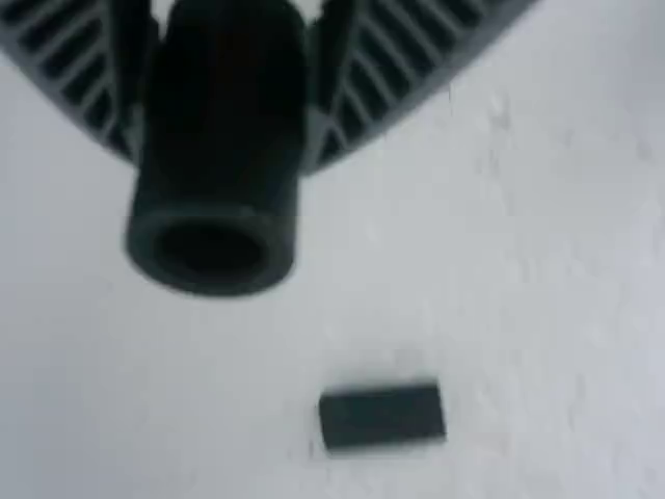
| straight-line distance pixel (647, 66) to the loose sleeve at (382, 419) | 28.1 cm |
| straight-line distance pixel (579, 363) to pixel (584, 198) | 9.9 cm |
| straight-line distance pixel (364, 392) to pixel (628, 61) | 26.9 cm |
